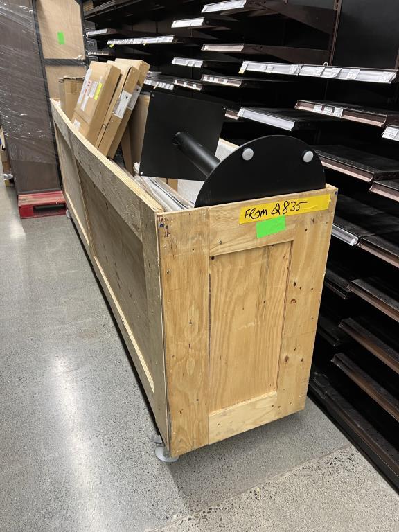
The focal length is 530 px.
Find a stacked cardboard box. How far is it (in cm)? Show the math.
Pixel: (108, 102)
Edges: (92, 143), (125, 59)
Span in the image = √((125 − 92)² + (143 − 59)²) = 90 px
True span ≈ 55.7 cm
Depth = focal length × true span / span in the image = 530 × 55.7 / 90 = 328.0 cm
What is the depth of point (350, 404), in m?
2.567
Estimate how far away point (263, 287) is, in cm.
209.4
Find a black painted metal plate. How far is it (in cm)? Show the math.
Pixel: (262, 172)
Edges: (201, 189), (318, 158)
Span in the image = √((318 − 201)² + (189 − 158)²) = 121 px
True span ≈ 43.2 cm
Depth = focal length × true span / span in the image = 530 × 43.2 / 121 = 189.2 cm
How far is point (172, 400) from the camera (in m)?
2.096
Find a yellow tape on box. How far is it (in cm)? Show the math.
Pixel: (283, 208)
Edges: (240, 215), (329, 201)
Span in the image = √((329 − 240)² + (215 − 201)²) = 90 px
True span ≈ 33.5 cm
Depth = focal length × true span / span in the image = 530 × 33.5 / 90 = 197.3 cm
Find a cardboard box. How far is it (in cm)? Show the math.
Pixel: (122, 109)
Edges: (104, 154), (141, 61)
Span in the image = √((141 − 104)² + (154 − 61)²) = 100 px
True span ≈ 61.7 cm
Depth = focal length × true span / span in the image = 530 × 61.7 / 100 = 327.0 cm
